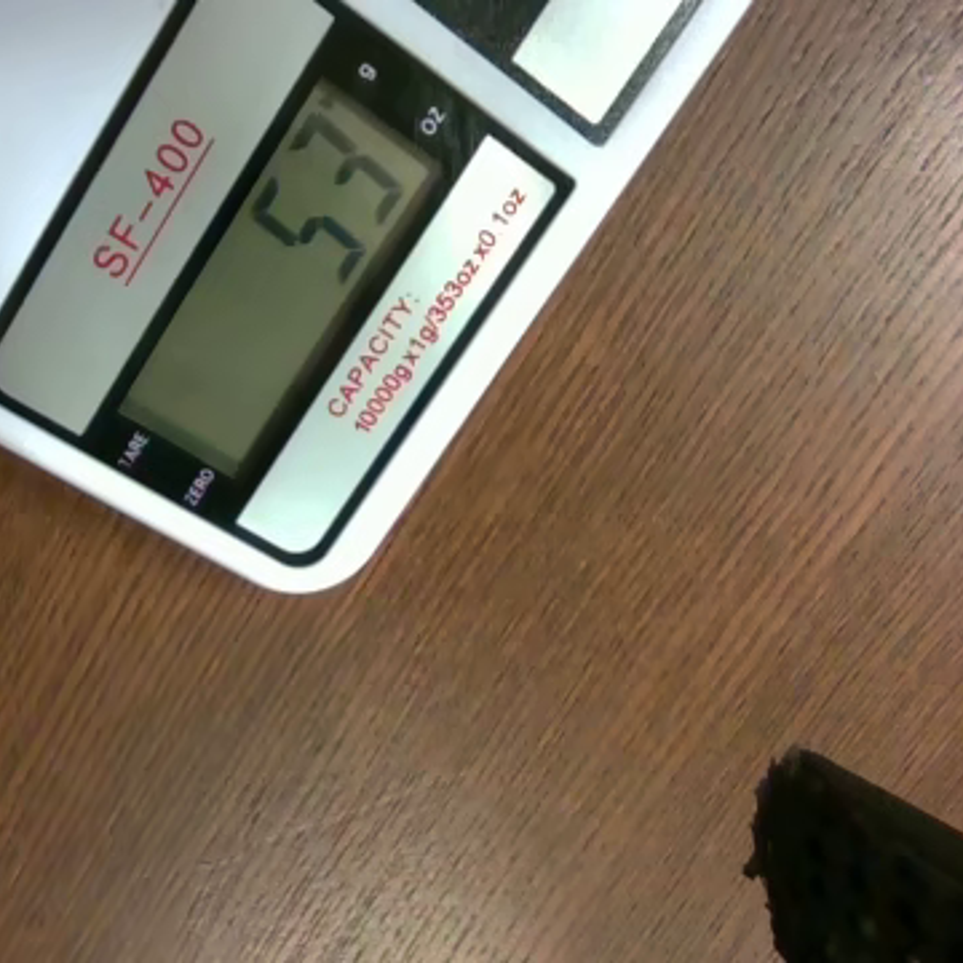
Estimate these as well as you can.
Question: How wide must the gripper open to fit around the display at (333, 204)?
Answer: 20 mm

